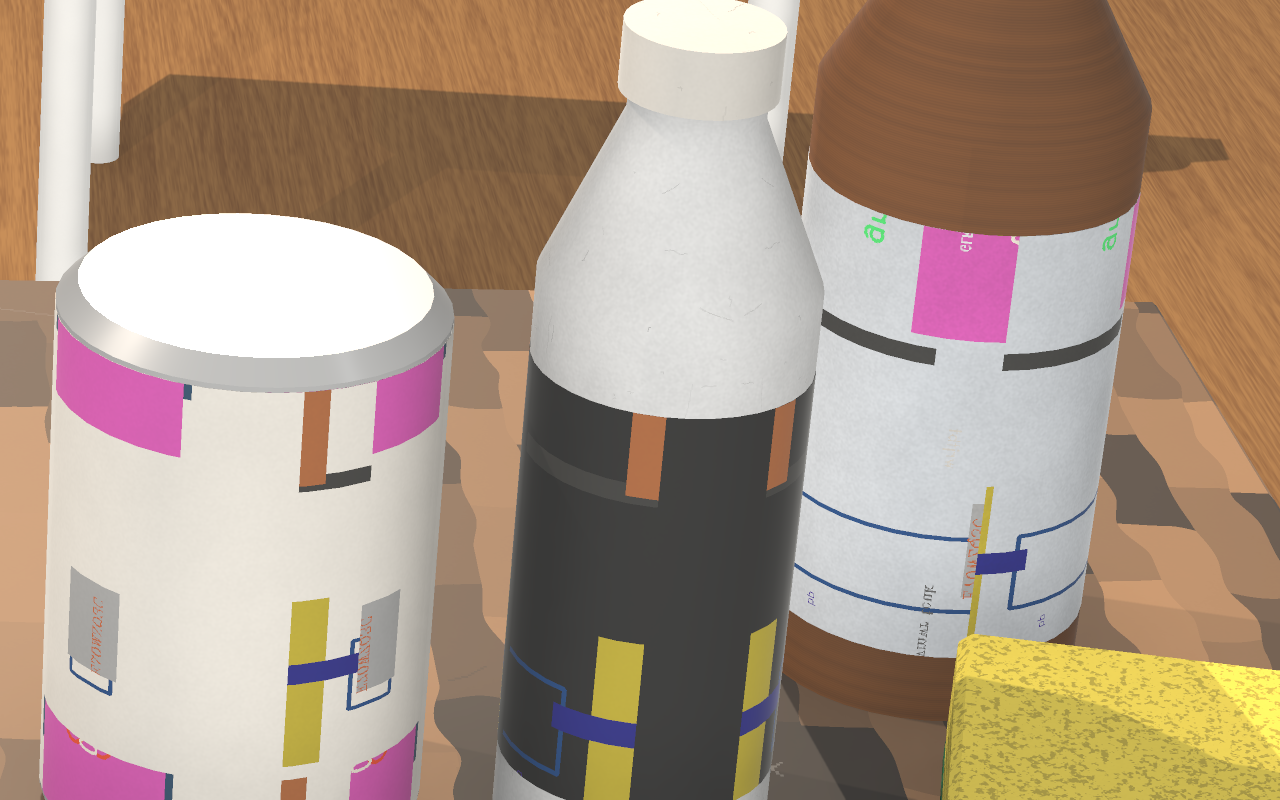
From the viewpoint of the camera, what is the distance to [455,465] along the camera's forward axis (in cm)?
101.5

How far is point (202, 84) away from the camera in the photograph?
297.7 cm

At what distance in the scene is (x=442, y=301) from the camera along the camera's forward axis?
83.0cm

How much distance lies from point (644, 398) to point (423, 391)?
0.133ft

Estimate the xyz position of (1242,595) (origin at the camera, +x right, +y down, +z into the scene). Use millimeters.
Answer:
(134, 43, 990)

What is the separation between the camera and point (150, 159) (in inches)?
112.25

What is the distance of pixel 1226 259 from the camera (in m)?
2.855

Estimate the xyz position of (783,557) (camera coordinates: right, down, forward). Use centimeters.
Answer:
(2.7, 3.0, 84.3)

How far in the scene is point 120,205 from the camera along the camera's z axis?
2779 mm

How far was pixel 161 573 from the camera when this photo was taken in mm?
813

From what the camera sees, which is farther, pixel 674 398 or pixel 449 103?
pixel 449 103

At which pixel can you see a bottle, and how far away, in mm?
[664,435], 816 mm

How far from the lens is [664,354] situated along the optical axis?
0.810 m

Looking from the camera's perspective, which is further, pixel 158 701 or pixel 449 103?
pixel 449 103

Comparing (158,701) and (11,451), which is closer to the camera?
(158,701)

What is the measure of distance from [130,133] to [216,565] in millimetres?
2103

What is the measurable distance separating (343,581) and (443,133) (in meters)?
2.128

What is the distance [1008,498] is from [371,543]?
152mm
